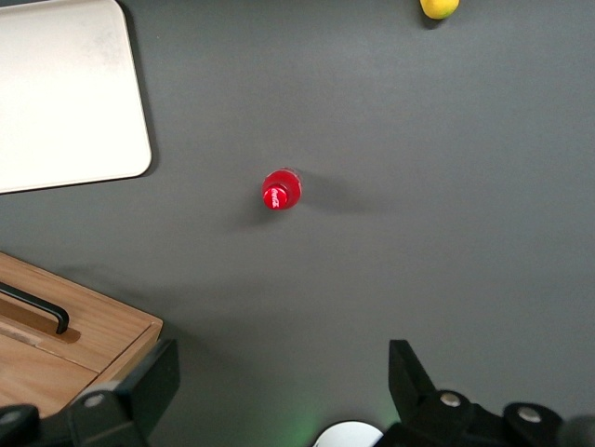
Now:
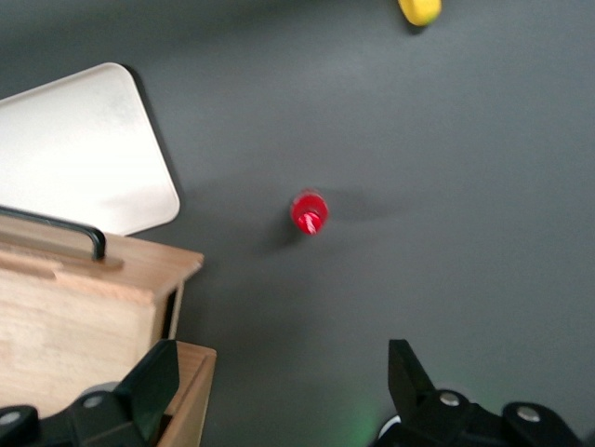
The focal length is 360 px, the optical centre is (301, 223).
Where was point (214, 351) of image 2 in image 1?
[160, 321]
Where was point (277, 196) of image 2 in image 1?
[255, 171]
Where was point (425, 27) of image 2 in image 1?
[440, 22]
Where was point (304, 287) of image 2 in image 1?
[266, 271]
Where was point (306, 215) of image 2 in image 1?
[274, 190]
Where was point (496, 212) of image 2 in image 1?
[478, 230]
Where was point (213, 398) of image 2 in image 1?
hidden
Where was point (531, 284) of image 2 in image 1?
[500, 311]
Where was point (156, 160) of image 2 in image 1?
[134, 109]
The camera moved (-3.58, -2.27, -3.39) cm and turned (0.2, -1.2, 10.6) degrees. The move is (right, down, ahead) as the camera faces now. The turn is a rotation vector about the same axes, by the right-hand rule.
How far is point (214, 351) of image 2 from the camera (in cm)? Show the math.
Same point in image 1: (160, 321)
Lens distortion: small
Without the rotation = (160, 321) rotated by (-0.2, 1.2, -10.6) degrees = (189, 345)
Shift in x = 189 − 214 = -25 px
Pixels from centre = 189 − 301 = -112 px
Depth = (focal length × move right − pixels from centre × move ahead) / shift = (360 × (-3.58) − (-112) × (-3.39)) / (-25) = (-1288.8 − 379.68) / (-25) = -1668.48 / (-25) = 66.7 cm
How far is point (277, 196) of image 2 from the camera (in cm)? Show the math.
Same point in image 1: (255, 171)
Lens distortion: small
Without the rotation = (255, 171) rotated by (-0.2, 1.2, -10.6) degrees = (254, 181)
Shift in x = 254 − 277 = -23 px
Pixels from centre = 254 − 301 = -47 px
Depth = (focal length × move right − pixels from centre × move ahead) / shift = (360 × (-3.58) − (-47) × (-3.39)) / (-23) = (-1288.8 − 159.33) / (-23) = -1448.13 / (-23) = 63.0 cm
